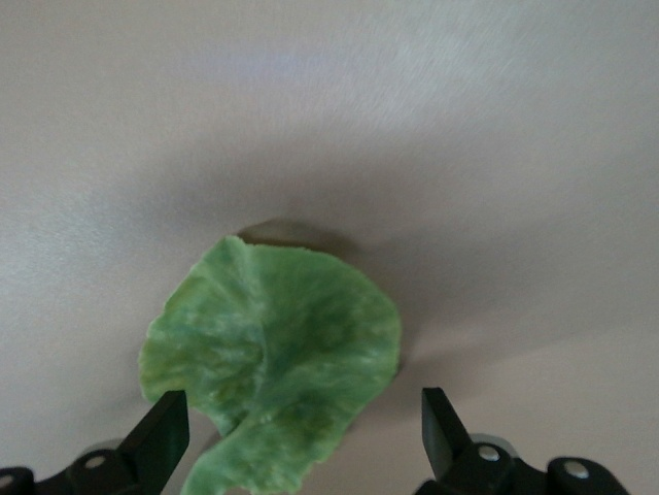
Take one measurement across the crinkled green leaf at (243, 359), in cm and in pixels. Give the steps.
True size ≈ 10.0 cm
Edge pixels: (169, 299), (340, 439)
Size in the image = √((340 − 169)² + (439 − 299)²) = 221 px
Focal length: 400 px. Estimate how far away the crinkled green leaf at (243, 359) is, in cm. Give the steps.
Distance = focal length × true size / size in the image = 400 × 10.0 / 221 = 18.1 cm
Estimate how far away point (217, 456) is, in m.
0.19
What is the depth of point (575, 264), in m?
0.16
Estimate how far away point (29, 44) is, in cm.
14.7
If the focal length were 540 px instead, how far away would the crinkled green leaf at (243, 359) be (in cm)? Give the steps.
Distance = focal length × true size / size in the image = 540 × 10.0 / 221 = 24.4 cm
